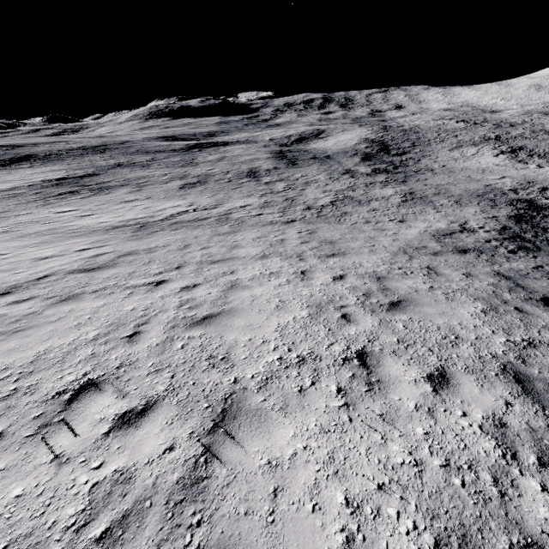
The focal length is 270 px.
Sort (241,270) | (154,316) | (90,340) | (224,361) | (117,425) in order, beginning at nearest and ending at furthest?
1. (117,425)
2. (224,361)
3. (90,340)
4. (154,316)
5. (241,270)

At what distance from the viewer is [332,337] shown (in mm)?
4859

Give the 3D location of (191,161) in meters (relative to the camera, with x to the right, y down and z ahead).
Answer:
(-12.72, -17.34, 42.19)

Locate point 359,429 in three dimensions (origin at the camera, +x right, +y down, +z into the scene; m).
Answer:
(0.96, 1.74, 3.08)

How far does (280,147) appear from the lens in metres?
53.8

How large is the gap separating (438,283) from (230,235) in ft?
29.3

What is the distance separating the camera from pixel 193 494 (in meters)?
2.53

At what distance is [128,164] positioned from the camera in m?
41.9

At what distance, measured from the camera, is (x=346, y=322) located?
213 inches

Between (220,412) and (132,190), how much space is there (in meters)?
29.5

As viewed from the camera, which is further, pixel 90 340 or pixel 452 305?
pixel 452 305

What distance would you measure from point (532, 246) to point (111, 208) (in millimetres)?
25942

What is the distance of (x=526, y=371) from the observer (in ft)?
13.4

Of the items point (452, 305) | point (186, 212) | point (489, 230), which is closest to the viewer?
point (452, 305)

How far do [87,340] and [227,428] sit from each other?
345 centimetres

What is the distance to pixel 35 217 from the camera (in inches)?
757

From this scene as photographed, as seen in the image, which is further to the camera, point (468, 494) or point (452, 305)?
point (452, 305)

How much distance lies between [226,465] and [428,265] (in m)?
8.76

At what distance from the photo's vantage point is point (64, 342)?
4988 millimetres

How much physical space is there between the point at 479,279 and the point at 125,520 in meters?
9.45

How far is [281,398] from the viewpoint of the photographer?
3.56 m

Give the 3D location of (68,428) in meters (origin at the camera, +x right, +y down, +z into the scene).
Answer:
(-2.46, 1.83, 3.27)

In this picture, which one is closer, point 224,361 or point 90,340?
point 224,361
